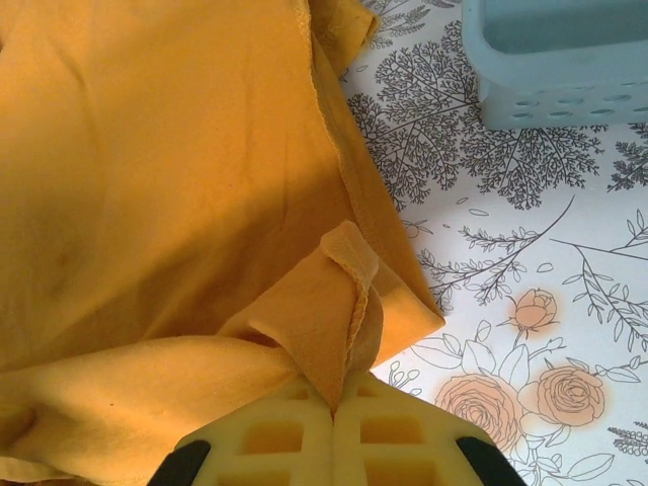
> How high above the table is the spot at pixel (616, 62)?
82mm.
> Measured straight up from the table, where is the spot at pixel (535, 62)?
83mm.
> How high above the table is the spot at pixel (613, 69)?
82mm.
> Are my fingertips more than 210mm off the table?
No.
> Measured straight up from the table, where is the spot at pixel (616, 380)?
0mm.
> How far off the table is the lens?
203mm.
